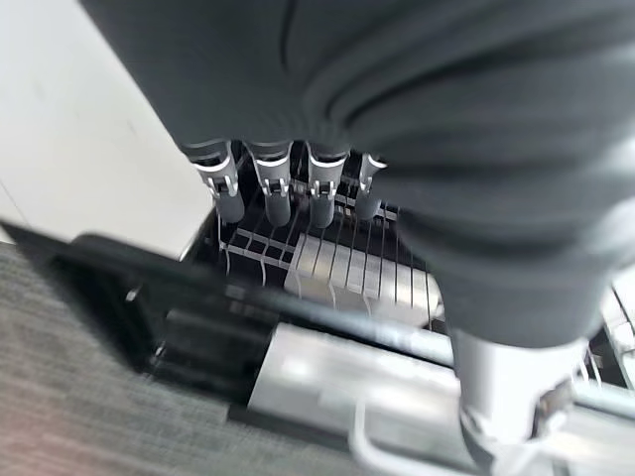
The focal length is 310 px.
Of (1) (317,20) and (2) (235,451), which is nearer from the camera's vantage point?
(1) (317,20)

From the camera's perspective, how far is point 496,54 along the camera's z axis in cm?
4.0

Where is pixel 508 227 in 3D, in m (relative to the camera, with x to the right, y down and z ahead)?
(0.039, -0.006, 0.063)

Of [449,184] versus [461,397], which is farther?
[461,397]

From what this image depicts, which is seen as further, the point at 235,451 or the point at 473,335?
the point at 235,451

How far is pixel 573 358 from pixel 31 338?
834mm

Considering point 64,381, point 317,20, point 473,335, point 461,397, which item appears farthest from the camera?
point 64,381

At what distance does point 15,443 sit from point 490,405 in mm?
745

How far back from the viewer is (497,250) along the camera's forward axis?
0.220 ft

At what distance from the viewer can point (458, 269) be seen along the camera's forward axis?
77mm

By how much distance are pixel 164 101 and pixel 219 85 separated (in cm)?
1.5

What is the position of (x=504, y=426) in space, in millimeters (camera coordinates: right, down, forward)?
(81, 75, 134)

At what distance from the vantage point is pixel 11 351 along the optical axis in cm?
57.9

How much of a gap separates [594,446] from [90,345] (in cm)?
78.1

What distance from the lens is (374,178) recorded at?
2.88 inches

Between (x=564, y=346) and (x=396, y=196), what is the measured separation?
0.267 feet

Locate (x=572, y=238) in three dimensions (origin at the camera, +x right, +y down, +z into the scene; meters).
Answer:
(0.050, -0.004, 0.060)

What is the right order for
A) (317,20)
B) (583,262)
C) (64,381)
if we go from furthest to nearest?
(64,381)
(583,262)
(317,20)

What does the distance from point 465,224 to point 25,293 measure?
879mm

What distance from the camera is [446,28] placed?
3.9 cm

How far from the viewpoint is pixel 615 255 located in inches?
2.56

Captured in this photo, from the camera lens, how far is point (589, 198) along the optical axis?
50mm

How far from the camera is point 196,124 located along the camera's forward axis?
0.072 metres
